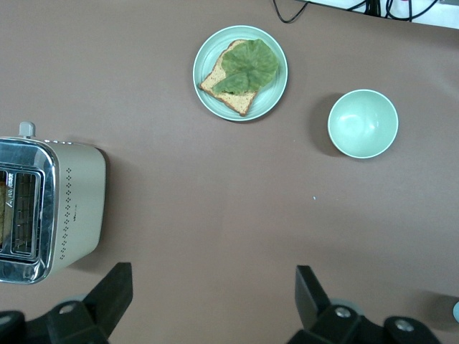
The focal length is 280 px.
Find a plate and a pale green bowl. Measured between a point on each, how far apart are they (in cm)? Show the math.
Plate: pixel (270, 94), depth ≈ 59.2 cm
Pale green bowl: pixel (362, 118), depth ≈ 57.7 cm
Offset across the image ≈ 19.8 cm
Depth offset = 59.2 - 57.7 = 1.5 cm
Total distance = sqrt(offset across the image^2 + depth offset^2) = sqrt(19.8^2 + 1.5^2) = 19.9 cm
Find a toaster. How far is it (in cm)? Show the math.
Pixel: (51, 179)
Edges: (53, 140), (53, 273)
Size in the image = 273 - 140 = 133 px
Physical size ≈ 23.8 cm
Depth = focal length * physical size / size in the image = 280 * 23.8 / 133 = 50.1 cm
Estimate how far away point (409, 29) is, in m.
0.58
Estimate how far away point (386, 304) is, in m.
0.61
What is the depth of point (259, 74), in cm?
57.5
